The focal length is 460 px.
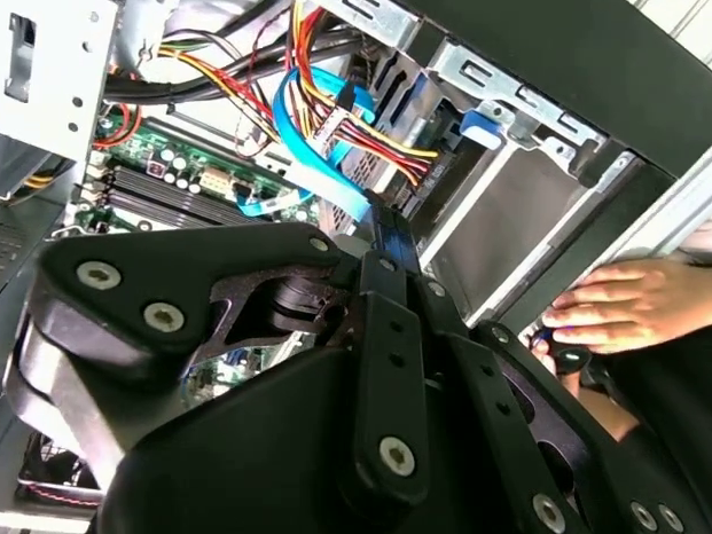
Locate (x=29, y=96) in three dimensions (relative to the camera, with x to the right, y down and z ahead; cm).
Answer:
(-11.2, -5.8, 15.2)

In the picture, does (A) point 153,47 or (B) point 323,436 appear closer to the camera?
(B) point 323,436

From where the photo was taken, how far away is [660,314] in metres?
0.437

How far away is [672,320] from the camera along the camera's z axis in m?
0.439

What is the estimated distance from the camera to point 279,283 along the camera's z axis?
0.107 m

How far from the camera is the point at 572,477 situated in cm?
9.6

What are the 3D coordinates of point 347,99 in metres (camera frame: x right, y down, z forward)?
(-0.003, -0.062, 0.168)

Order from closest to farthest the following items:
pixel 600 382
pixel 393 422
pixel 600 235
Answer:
1. pixel 393 422
2. pixel 600 235
3. pixel 600 382

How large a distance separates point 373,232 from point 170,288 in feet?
0.254

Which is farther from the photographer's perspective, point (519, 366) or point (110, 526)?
point (519, 366)

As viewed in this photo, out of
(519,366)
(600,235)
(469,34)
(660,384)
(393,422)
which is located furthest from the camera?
(660,384)

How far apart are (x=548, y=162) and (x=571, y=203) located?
0.178ft

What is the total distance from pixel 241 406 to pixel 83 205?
0.330 metres

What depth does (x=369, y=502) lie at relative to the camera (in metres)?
0.060

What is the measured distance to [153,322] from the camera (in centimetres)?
6.9

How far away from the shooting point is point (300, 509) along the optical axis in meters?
0.060

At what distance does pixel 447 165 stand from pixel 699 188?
35.4 cm

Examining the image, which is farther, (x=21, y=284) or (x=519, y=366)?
(x=21, y=284)

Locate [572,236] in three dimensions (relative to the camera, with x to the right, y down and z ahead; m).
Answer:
(0.099, -0.014, 0.207)

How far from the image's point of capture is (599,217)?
0.199 metres

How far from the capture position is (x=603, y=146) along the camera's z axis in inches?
7.20

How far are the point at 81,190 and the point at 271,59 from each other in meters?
0.171
